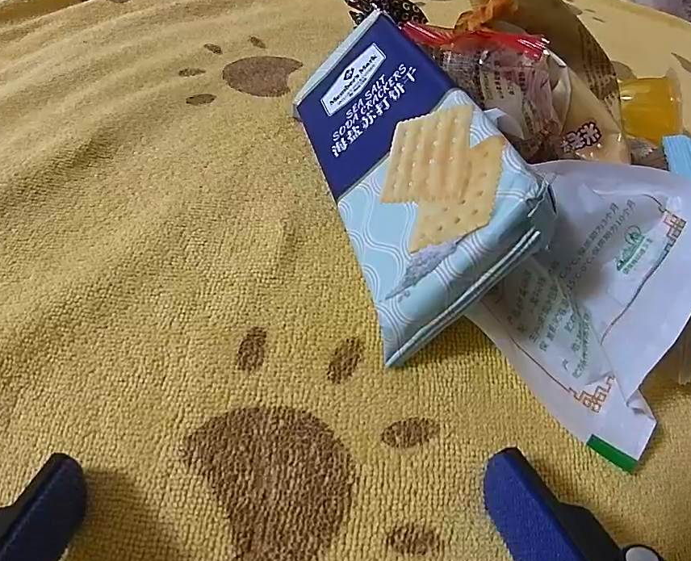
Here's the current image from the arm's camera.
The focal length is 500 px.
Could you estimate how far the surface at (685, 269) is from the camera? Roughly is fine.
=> about 11 centimeters
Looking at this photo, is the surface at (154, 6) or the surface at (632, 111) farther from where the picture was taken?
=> the surface at (154, 6)
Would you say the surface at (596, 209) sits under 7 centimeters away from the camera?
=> no
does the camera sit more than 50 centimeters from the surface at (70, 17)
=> no
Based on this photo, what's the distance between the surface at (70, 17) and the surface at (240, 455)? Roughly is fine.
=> about 30 centimeters
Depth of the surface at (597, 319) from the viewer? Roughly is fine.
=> about 12 centimeters
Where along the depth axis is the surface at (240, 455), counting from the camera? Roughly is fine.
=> about 11 centimeters
